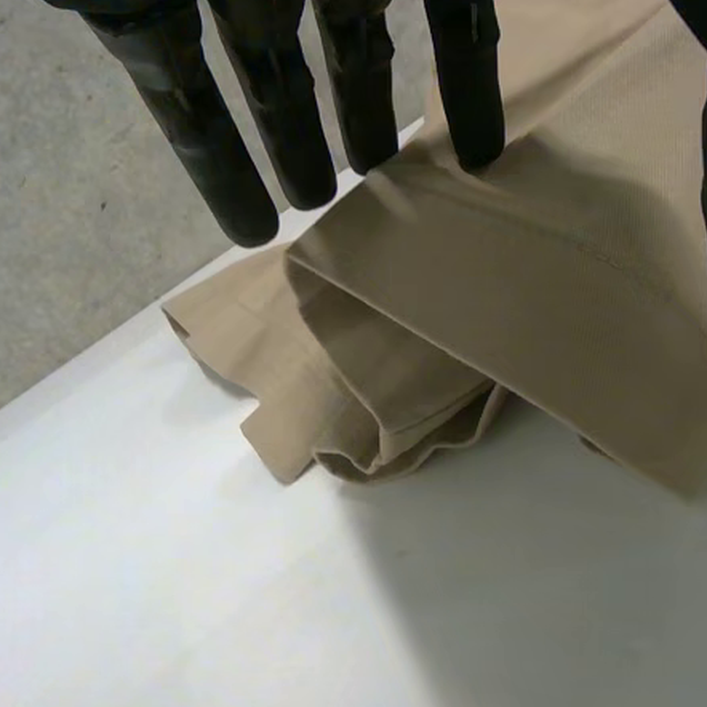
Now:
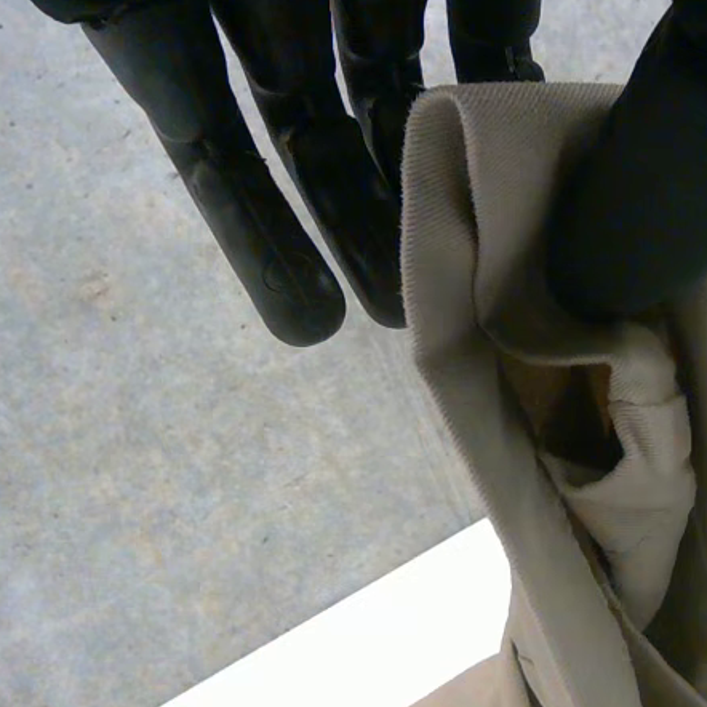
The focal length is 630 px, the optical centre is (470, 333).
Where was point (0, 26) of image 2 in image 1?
out of view
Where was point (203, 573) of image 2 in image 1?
[41, 246]
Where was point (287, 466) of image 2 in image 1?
[104, 118]
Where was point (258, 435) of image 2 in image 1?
[56, 82]
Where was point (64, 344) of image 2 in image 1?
out of view
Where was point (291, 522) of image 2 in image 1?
[129, 183]
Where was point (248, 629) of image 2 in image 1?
[113, 301]
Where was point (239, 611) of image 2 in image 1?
[96, 284]
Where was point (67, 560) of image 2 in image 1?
out of view
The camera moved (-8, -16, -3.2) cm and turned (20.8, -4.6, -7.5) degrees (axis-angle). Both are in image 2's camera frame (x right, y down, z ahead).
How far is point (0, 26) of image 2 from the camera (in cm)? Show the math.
In image 1: out of view, so can't triangulate
Depth by eye ≈ 59.0 cm
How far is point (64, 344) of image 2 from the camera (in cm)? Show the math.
In image 1: out of view, so can't triangulate
Depth by eye ≈ 60.8 cm
